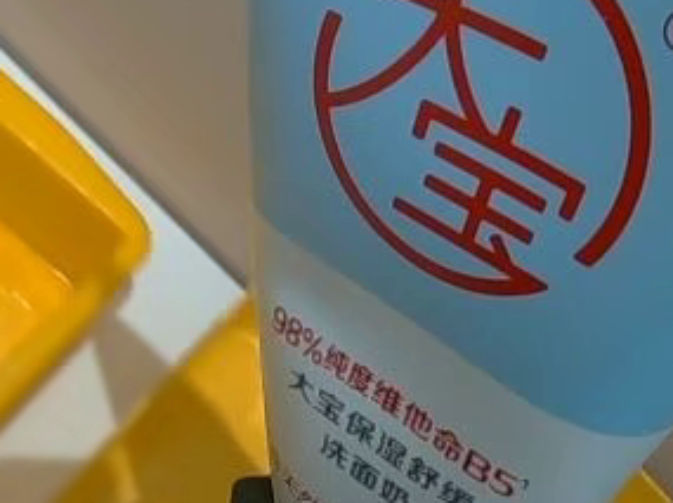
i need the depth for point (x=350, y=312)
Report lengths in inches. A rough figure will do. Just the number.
4
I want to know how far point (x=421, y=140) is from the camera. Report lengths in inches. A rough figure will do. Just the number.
4
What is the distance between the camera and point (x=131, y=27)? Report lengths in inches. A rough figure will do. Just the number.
14
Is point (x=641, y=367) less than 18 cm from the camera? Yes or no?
Yes
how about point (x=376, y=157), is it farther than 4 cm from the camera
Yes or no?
Yes
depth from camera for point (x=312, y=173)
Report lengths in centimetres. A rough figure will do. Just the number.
10
